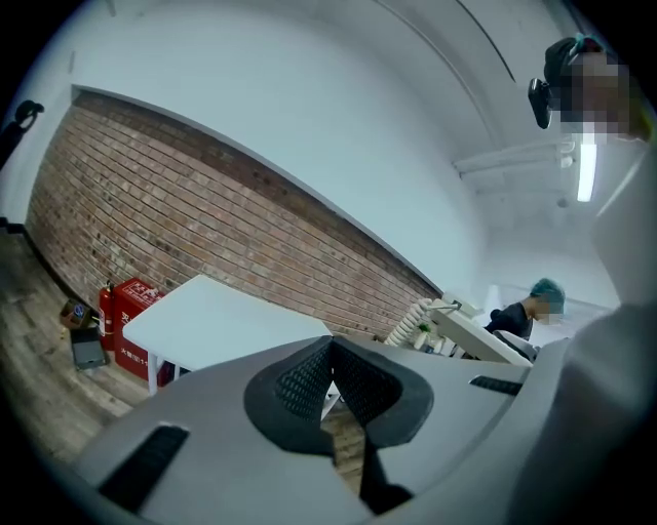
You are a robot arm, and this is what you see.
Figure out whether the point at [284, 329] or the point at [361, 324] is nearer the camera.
point at [284, 329]
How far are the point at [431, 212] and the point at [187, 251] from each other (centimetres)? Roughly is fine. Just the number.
169
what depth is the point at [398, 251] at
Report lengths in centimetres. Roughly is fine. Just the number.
102
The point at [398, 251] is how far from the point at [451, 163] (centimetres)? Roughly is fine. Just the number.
122
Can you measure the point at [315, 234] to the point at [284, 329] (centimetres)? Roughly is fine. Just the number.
55
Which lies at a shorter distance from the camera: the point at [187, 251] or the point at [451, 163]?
point at [187, 251]
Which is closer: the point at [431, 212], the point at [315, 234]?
point at [315, 234]
